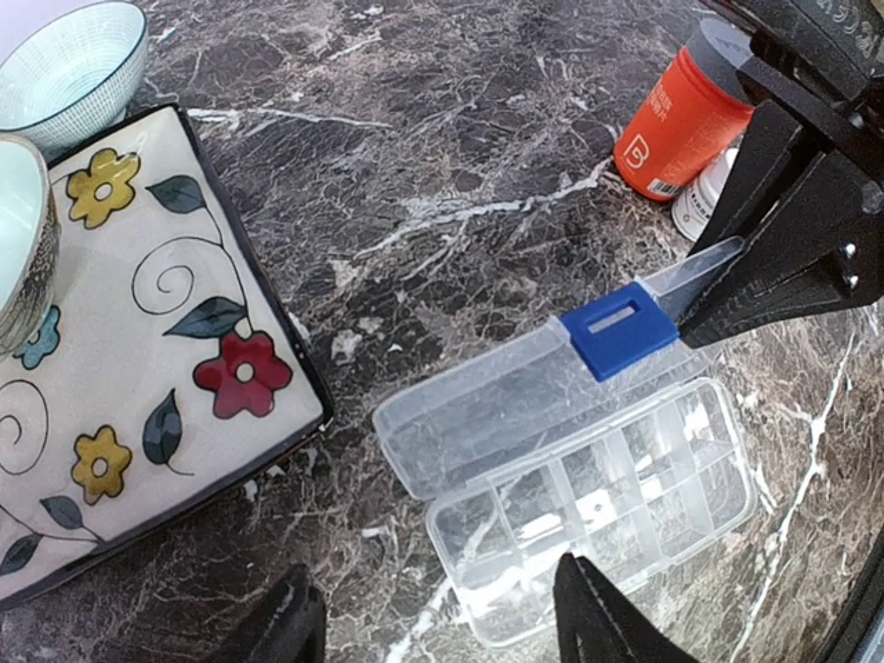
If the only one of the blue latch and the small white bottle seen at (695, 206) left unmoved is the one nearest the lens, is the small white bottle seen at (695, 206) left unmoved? No
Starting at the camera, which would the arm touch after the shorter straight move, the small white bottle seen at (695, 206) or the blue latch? The blue latch
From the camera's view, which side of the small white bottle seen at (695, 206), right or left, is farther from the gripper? Right
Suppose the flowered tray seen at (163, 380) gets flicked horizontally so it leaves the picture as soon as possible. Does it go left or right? Left
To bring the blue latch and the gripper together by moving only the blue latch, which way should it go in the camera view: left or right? Left
